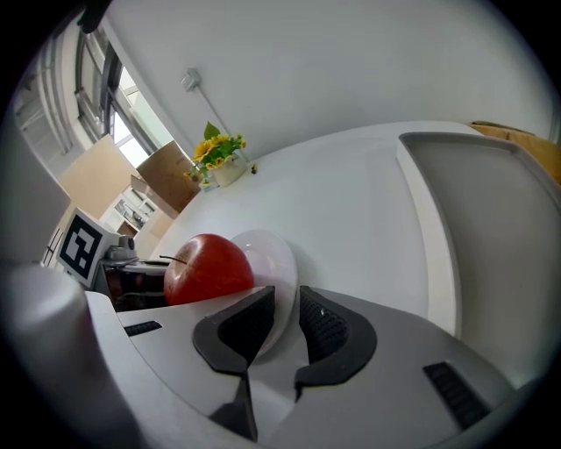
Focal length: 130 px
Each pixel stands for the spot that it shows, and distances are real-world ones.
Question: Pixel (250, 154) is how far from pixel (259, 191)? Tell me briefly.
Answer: About 17.2 inches.

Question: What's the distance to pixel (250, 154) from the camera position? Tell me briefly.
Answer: 23.7 inches or so.

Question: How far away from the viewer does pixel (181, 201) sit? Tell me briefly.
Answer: That's 29.2 inches.

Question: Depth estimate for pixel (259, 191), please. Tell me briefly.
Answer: It's 11.1 inches away.

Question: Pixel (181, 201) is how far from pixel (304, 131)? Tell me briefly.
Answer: They're about 33.3 inches apart.

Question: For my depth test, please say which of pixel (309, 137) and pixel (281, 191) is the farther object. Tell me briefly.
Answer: That would be pixel (309, 137).

